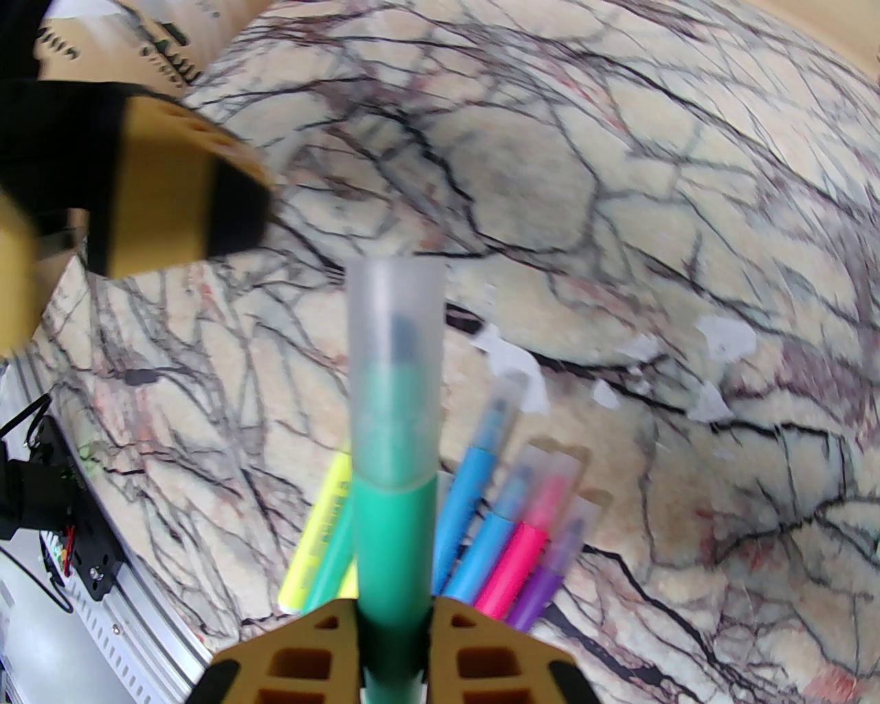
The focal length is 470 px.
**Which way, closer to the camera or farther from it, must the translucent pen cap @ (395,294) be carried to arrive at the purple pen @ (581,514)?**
farther

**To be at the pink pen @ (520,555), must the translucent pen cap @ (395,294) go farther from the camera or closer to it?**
farther

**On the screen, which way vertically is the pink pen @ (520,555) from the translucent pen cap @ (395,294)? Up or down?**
down

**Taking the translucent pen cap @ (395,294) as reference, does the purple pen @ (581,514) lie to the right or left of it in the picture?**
right

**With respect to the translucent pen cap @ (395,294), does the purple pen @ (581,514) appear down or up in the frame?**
down

